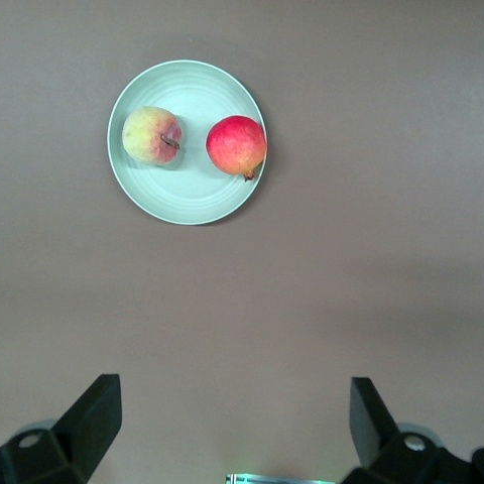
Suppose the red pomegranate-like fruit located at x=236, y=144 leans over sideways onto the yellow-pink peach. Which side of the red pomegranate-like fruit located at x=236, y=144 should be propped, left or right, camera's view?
Left
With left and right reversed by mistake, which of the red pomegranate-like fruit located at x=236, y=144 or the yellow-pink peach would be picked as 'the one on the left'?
The red pomegranate-like fruit
